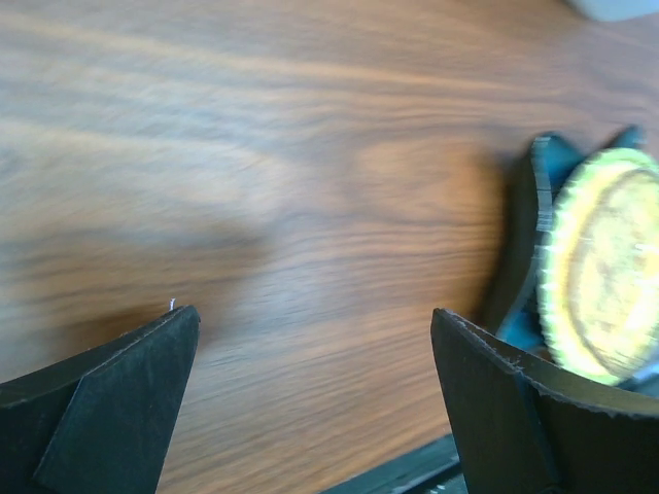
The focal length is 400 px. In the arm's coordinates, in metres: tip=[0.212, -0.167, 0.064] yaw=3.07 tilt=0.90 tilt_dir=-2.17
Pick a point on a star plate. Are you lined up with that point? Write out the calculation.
Star plate: pixel (520, 237)
Spot straight below the gripper: (257, 291)
Gap right in the image ≈ 0.178 m
Gap up in the image ≈ 0.022 m
Image right, in the arm's axes = (cos(yaw), sin(yaw)) = (cos(3.07), sin(3.07)) = (-0.997, 0.072)
Image up, in the arm's axes = (-sin(yaw), cos(yaw)) = (-0.072, -0.997)
Move = gap right × image right + gap up × image up = 0.178 × (-0.997, 0.072) + 0.022 × (-0.072, -0.997) = (-0.179, -0.009) m
Target = tip + move = (0.212, -0.167) + (-0.179, -0.009) = (0.033, -0.176) m
Length of the move = √((-0.179)² + (-0.009)²) = 0.179 m
Lined up (within 0.02 m)? 0.179 ≥ 0.02, so no
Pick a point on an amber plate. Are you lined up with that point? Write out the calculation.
Amber plate: pixel (608, 268)
Spot straight below the gripper: (257, 291)
Gap right in the image ≈ 0.278 m
Gap up in the image ≈ -0.005 m, after correcting for the viewing angle (in raw pixels, the point is above the landing spot)
Image right, in the arm's axes = (cos(yaw), sin(yaw)) = (cos(3.07), sin(3.07)) = (-0.997, 0.072)
Image up, in the arm's axes = (-sin(yaw), cos(yaw)) = (-0.072, -0.997)
Move = gap right × image right + gap up × image up = 0.278 × (-0.997, 0.072) + (-0.005) × (-0.072, -0.997) = (-0.277, 0.025) m
Target = tip + move = (0.212, -0.167) + (-0.277, 0.025) = (-0.065, -0.142) m
Length of the move = √((-0.277)² + 0.025²) = 0.278 m
Lined up (within 0.02 m)? 0.278 ≥ 0.02, so no
